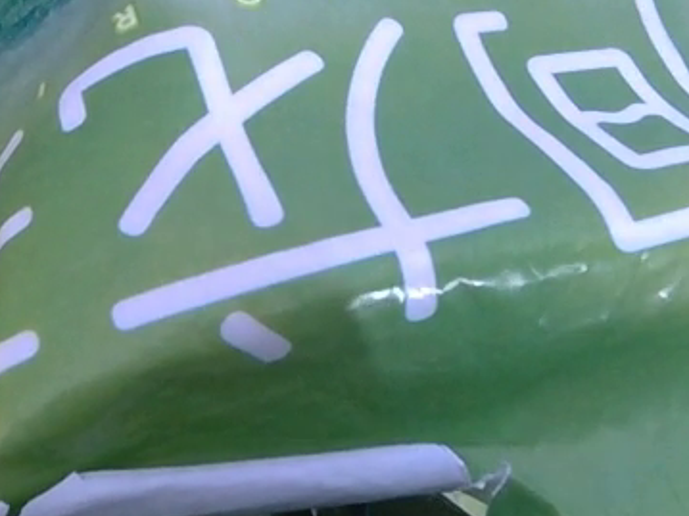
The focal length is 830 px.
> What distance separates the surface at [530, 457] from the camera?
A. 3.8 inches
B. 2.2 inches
A. 3.8 inches
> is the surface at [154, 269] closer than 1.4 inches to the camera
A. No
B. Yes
A. No
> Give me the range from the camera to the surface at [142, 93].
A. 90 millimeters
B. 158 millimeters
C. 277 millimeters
A. 90 millimeters
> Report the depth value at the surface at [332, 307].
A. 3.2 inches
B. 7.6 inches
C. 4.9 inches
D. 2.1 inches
A. 3.2 inches
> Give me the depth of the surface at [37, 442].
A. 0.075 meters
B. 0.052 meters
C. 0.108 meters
A. 0.075 meters
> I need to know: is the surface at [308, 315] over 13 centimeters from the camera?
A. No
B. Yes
A. No
